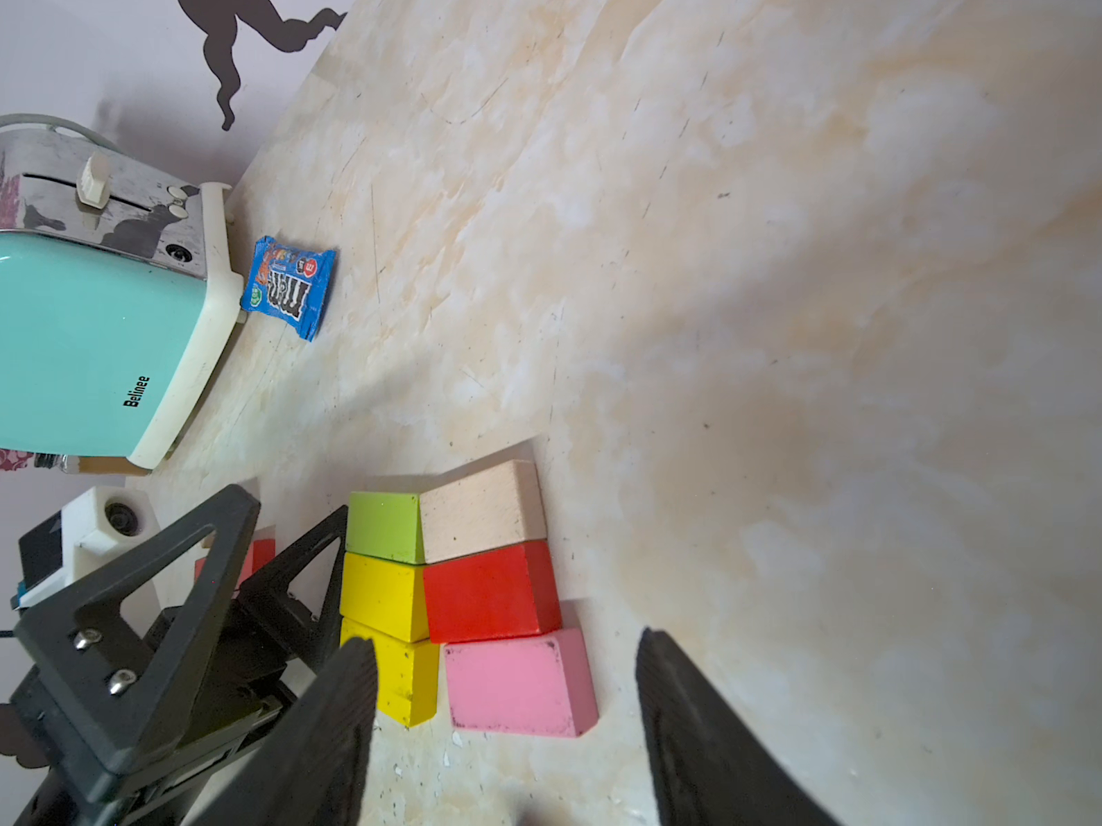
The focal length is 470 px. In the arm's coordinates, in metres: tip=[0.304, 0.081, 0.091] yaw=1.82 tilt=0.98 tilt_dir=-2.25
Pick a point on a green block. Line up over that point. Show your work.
Green block: pixel (383, 532)
Where the gripper would land: (671, 613)
Offset right in the image ≈ -0.139 m
Offset up in the image ≈ 0.022 m
Image right, in the arm's axes = (cos(yaw), sin(yaw)) = (cos(1.82), sin(1.82)) = (-0.247, 0.969)
Image up, in the arm's axes = (-sin(yaw), cos(yaw)) = (-0.969, -0.247)
Move = offset right * image right + offset up * image up = -0.139 * (-0.247, 0.969) + 0.022 * (-0.969, -0.247) = (0.013, -0.140) m
New position = tip + move = (0.304, 0.081) + (0.013, -0.140) = (0.317, -0.059) m
Distance to move = sqrt(0.013^2 + (-0.140)^2) = 0.141 m
Already lined up (within 0.02 m)? 0.141 >= 0.02, so no
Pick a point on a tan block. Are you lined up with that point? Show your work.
Tan block: pixel (485, 512)
Where the gripper would land: (671, 613)
Offset right in the image ≈ -0.071 m
Offset up in the image ≈ 0.030 m
Image right, in the arm's axes = (cos(yaw), sin(yaw)) = (cos(1.82), sin(1.82)) = (-0.247, 0.969)
Image up, in the arm's axes = (-sin(yaw), cos(yaw)) = (-0.969, -0.247)
Move = offset right * image right + offset up * image up = -0.071 * (-0.247, 0.969) + 0.030 * (-0.969, -0.247) = (-0.012, -0.076) m
New position = tip + move = (0.304, 0.081) + (-0.012, -0.076) = (0.292, 0.005) m
Distance to move = sqrt((-0.012)^2 + (-0.076)^2) = 0.077 m
Lined up (within 0.02 m)? 0.077 >= 0.02, so no
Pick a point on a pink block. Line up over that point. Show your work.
Pink block: pixel (517, 682)
Where the gripper would land: (671, 613)
Offset right in the image ≈ -0.053 m
Offset up in the image ≈ -0.027 m
Image right, in the arm's axes = (cos(yaw), sin(yaw)) = (cos(1.82), sin(1.82)) = (-0.247, 0.969)
Image up, in the arm's axes = (-sin(yaw), cos(yaw)) = (-0.969, -0.247)
Move = offset right * image right + offset up * image up = -0.053 * (-0.247, 0.969) + (-0.027) * (-0.969, -0.247) = (0.039, -0.045) m
New position = tip + move = (0.304, 0.081) + (0.039, -0.045) = (0.343, 0.036) m
Distance to move = sqrt(0.039^2 + (-0.045)^2) = 0.060 m
Already lined up (within 0.02 m)? 0.060 >= 0.02, so no
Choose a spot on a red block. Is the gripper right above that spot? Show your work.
Red block: pixel (489, 593)
Where the gripper would land: (671, 613)
Offset right in the image ≈ -0.067 m
Offset up in the image ≈ 0.001 m
Image right, in the arm's axes = (cos(yaw), sin(yaw)) = (cos(1.82), sin(1.82)) = (-0.247, 0.969)
Image up, in the arm's axes = (-sin(yaw), cos(yaw)) = (-0.969, -0.247)
Move = offset right * image right + offset up * image up = -0.067 * (-0.247, 0.969) + 0.001 * (-0.969, -0.247) = (0.016, -0.065) m
New position = tip + move = (0.304, 0.081) + (0.016, -0.065) = (0.320, 0.016) m
Distance to move = sqrt(0.016^2 + (-0.065)^2) = 0.067 m
Lined up (within 0.02 m)? 0.067 >= 0.02, so no
